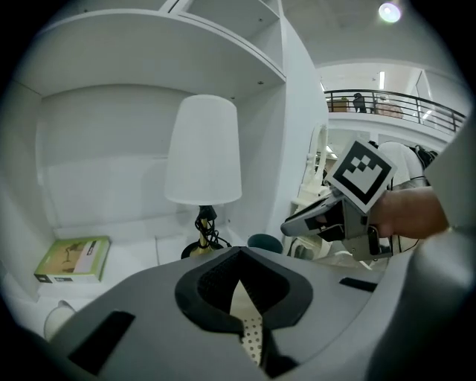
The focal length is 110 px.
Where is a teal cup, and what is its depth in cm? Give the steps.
Position in the image: (265, 242)
Edges: (248, 238), (282, 245)
Apparent size = sqrt((282 - 248)^2 + (245 - 238)^2) = 35 px
Real size: about 7.5 cm
Depth = focal length * real size / apparent size = 110 * 7.5 / 35 = 23.6 cm
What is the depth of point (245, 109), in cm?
32.6
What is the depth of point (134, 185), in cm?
27.7
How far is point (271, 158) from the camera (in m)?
0.277
